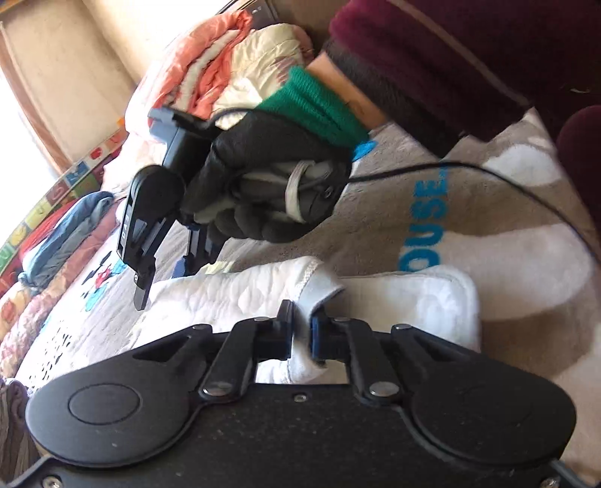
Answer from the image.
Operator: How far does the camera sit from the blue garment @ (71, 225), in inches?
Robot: 35.0 inches
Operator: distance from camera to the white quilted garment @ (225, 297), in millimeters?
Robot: 172 millimeters
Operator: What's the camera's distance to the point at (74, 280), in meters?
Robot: 0.783 meters
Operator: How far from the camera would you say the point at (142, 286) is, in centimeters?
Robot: 22.5 centimeters
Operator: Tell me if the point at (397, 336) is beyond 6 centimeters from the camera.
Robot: Yep
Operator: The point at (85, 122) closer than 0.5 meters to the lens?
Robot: Nope
